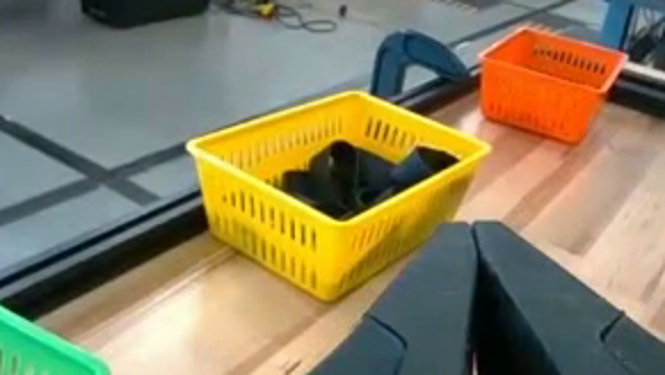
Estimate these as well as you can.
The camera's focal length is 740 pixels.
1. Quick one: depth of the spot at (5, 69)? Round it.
289cm
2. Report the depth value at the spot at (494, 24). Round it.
434cm
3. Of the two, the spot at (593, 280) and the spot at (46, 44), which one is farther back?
The spot at (46, 44)
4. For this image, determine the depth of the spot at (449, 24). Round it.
421cm
